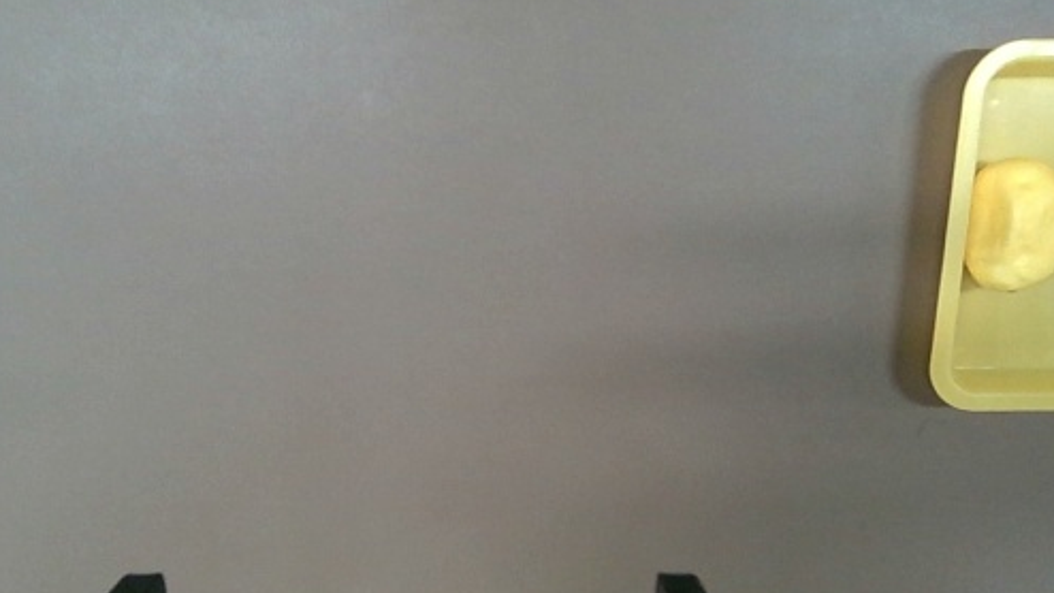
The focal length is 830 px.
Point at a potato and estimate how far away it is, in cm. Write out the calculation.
Location: (1018, 222)
Opposite edges: (1011, 290), (1026, 161)
Apparent size = √((1026 − 1011)² + (290 − 161)²) = 130 px
Real size ≈ 8.9 cm
Depth = focal length × real size / apparent size = 830 × 8.9 / 130 = 56.8 cm
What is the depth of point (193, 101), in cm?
60.5
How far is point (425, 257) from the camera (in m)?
0.621
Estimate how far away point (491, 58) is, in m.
0.588
